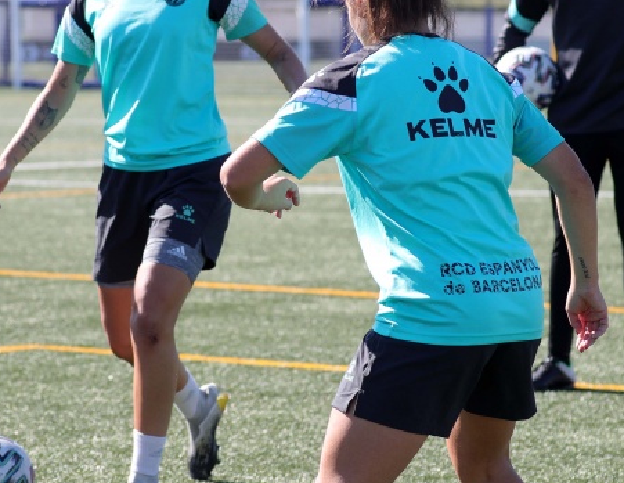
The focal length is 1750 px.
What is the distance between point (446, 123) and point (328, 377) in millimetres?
3977

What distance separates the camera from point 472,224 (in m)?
3.70

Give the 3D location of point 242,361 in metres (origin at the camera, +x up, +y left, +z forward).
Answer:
(-0.54, 0.31, 7.89)

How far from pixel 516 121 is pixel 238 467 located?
2497mm

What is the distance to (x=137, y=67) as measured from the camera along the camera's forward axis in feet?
18.7

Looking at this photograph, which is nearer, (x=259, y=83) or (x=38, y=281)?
(x=38, y=281)

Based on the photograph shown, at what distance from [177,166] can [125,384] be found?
6.72 ft

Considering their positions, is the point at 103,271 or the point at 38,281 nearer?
the point at 103,271

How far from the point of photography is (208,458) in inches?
232

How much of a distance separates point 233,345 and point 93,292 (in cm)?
201

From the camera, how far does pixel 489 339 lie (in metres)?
3.67

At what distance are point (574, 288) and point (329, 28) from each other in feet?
143

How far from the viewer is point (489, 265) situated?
3691 mm

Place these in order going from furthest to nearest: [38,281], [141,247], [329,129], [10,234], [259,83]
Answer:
1. [259,83]
2. [10,234]
3. [38,281]
4. [141,247]
5. [329,129]

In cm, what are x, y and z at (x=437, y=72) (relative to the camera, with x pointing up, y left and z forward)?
(35, -26, 368)

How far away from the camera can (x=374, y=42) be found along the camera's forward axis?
3.76 metres

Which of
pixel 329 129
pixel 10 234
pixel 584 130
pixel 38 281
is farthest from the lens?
pixel 10 234

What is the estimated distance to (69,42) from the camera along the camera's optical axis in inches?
233

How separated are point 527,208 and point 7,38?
2679 cm

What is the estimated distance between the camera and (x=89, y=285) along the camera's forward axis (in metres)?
10.4

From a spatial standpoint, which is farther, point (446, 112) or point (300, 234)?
point (300, 234)

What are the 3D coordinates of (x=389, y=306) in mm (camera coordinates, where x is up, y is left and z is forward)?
(-136, -162, 3676)

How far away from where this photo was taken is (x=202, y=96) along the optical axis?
5744 mm
